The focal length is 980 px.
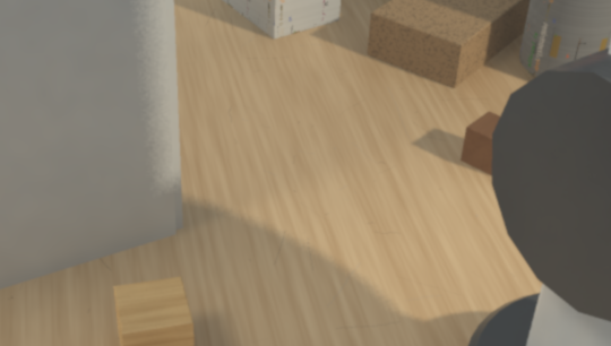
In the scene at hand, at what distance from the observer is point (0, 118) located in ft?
1.467

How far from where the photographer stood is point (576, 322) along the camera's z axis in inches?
14.71

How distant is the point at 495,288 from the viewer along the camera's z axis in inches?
20.32

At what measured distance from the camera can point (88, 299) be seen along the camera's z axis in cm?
49.6

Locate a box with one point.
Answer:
(448, 24)

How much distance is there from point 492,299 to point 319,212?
0.113 meters

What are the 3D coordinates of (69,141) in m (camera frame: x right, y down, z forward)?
(-0.113, -0.015, 0.473)

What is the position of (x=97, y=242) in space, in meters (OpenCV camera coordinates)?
(-0.109, 0.037, 0.515)

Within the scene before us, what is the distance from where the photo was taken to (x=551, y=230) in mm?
347

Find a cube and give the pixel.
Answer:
[154, 328]

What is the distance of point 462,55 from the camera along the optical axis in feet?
2.194

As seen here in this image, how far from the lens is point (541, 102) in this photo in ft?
1.091

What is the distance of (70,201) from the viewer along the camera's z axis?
0.492m
